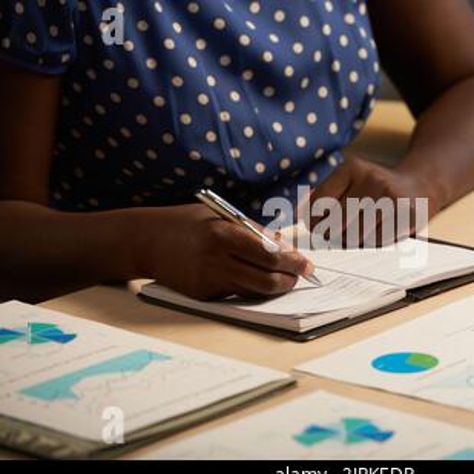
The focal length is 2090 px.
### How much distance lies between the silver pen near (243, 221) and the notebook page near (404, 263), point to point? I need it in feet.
0.4

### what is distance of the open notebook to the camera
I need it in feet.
4.6

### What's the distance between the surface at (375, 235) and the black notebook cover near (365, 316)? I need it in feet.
0.5

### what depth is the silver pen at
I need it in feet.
4.6

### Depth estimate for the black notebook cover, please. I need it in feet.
4.5

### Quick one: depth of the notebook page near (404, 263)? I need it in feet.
4.8

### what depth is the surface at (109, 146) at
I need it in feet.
5.3

